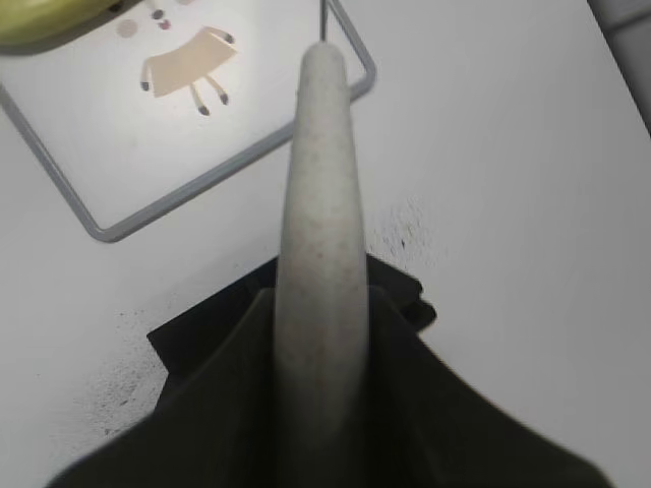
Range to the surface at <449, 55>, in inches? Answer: 14.2
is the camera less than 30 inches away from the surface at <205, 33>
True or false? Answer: true
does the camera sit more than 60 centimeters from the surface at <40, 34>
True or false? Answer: false
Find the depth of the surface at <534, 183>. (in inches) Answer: 15.0
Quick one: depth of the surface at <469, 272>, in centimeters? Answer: 37.9
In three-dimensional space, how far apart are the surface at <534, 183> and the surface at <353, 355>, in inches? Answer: 13.0
